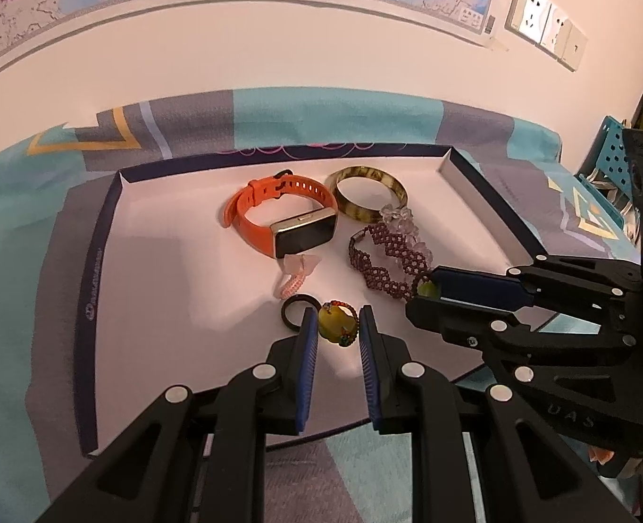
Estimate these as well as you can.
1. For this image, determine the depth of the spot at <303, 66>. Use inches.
Depth: 9.6 in.
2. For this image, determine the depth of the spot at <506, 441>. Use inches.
Depth: 1.9 in.
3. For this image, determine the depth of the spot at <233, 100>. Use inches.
Depth: 9.2 in.
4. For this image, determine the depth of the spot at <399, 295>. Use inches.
Depth: 6.6 in.
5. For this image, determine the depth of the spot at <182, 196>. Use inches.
Depth: 7.7 in.
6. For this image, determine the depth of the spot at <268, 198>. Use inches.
Depth: 8.2 in.
